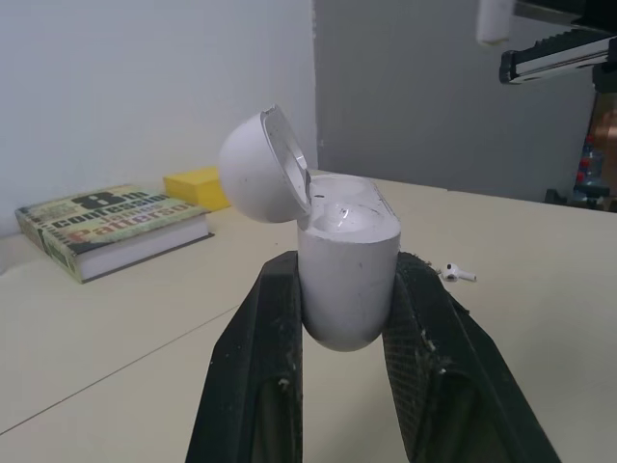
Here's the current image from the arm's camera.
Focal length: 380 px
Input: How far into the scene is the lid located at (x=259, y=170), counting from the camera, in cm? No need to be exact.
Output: 7 centimetres
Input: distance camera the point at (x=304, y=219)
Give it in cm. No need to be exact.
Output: 8 centimetres
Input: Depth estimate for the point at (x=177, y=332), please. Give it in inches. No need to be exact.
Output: 12 inches
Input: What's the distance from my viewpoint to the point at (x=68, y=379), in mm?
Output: 255 millimetres
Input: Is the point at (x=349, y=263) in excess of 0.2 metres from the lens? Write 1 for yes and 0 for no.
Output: 0
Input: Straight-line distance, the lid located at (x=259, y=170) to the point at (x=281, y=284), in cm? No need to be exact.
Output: 2 centimetres
